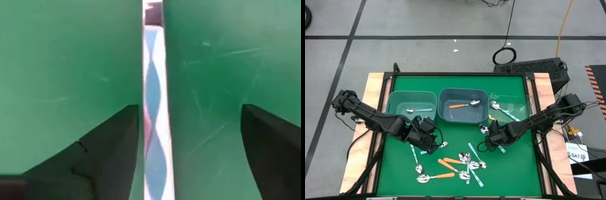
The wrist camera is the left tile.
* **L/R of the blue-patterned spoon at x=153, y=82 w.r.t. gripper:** left
